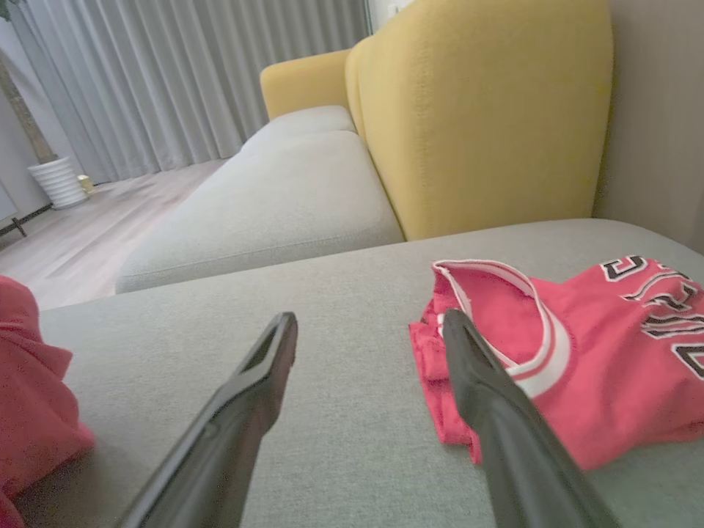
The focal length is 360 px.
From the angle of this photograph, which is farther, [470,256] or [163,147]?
[163,147]

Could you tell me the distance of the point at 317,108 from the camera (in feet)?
8.675

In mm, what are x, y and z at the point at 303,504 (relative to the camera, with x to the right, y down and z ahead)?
(-29, 142, 202)

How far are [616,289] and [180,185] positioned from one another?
3192 millimetres

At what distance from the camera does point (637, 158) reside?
1.684 ft

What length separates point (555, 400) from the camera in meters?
0.187

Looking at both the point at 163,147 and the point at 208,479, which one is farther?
the point at 163,147

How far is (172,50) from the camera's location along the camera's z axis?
337.5cm

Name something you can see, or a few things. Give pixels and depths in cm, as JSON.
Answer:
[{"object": "yellow padded backrest", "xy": [481, 110], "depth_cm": 51.6}]

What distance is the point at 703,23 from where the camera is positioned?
388 mm

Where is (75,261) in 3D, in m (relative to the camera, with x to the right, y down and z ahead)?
(-1.399, -0.012, 1.853)

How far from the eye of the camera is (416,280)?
1.256 ft

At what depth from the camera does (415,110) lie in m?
0.545

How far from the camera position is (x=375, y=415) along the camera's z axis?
0.793 feet

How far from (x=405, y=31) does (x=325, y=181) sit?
0.383 m

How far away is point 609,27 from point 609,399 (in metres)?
0.538

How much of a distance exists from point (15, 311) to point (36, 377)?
3.9cm

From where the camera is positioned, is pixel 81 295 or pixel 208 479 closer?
pixel 208 479
